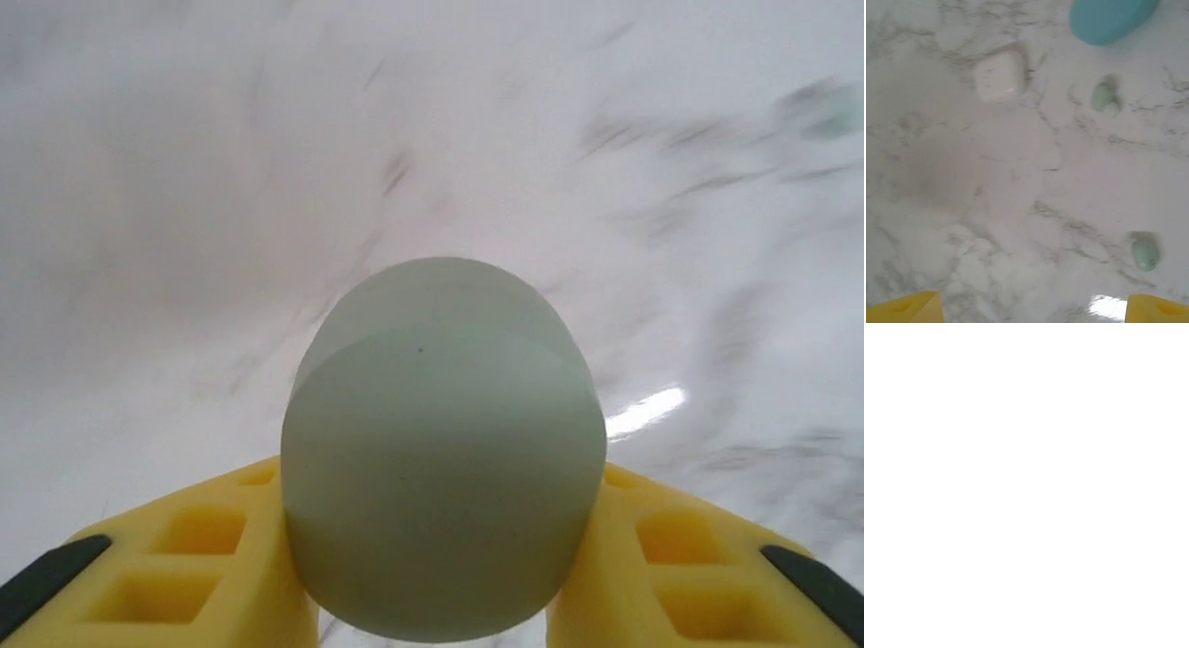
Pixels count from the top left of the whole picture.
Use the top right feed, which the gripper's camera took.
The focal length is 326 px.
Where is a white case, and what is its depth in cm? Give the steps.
Location: (999, 75)
Endpoints: (995, 54), (1006, 102)
Apparent span = √((1006 - 995)² + (102 - 54)²) = 49 px
Real span ≈ 4.3 cm
Depth = focal length × real span / apparent span = 326 × 4.3 / 49 = 28.6 cm
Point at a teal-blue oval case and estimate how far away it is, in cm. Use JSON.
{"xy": [1113, 7], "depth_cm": 21.3}
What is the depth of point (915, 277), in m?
0.469
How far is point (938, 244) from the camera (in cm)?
42.2
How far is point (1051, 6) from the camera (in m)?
0.274
